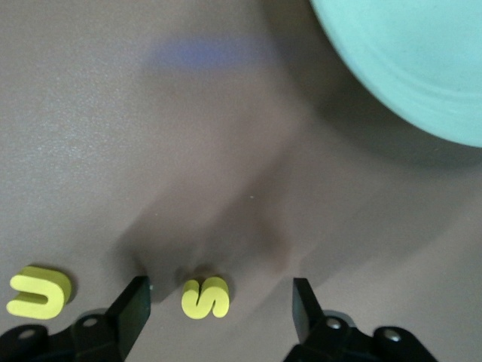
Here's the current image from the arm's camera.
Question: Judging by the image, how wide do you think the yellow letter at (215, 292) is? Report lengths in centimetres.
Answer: 2.4 centimetres.

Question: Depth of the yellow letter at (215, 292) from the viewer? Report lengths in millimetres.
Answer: 148 millimetres.

